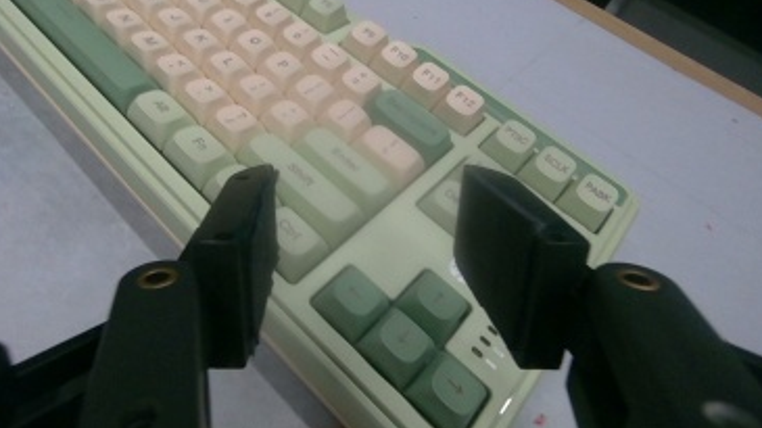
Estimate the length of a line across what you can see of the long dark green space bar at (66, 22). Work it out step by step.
Actual size: about 1.7 cm
Edges: (50, 39), (78, 11)
Size in pixels = sqrt((78 - 50)^2 + (39 - 11)^2) = 40 px
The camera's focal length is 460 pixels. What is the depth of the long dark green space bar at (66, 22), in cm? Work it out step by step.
Depth = focal length * actual size / size in pixels = 460 * 1.7 / 40 = 19.6 cm
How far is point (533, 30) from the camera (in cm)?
34.3
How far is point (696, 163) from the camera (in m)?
0.279
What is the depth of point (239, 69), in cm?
19.0
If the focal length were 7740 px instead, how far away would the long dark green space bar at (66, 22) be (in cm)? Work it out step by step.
Depth = focal length * actual size / size in pixels = 7740 * 1.7 / 40 = 328.9 cm
